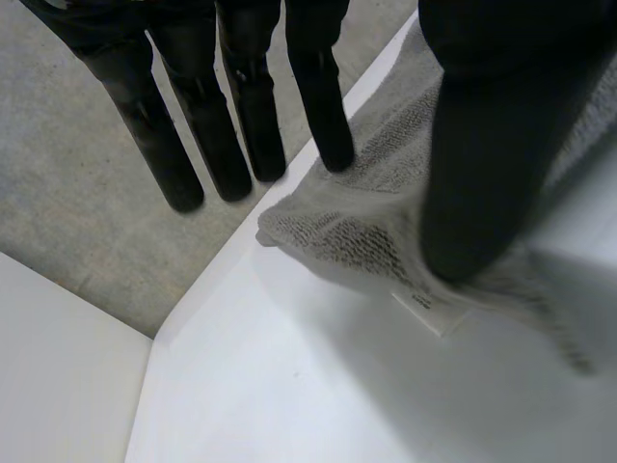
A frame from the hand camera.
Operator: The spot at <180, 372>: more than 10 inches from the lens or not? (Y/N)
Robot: Y
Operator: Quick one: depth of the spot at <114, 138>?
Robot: Its depth is about 22.3 inches.
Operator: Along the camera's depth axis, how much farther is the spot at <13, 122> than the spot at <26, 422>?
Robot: My estimate is 7.2 inches.
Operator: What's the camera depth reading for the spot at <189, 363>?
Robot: Estimated at 15.9 inches.
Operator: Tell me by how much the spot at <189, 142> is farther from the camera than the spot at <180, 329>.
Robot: The spot at <189, 142> is farther by 3.2 inches.
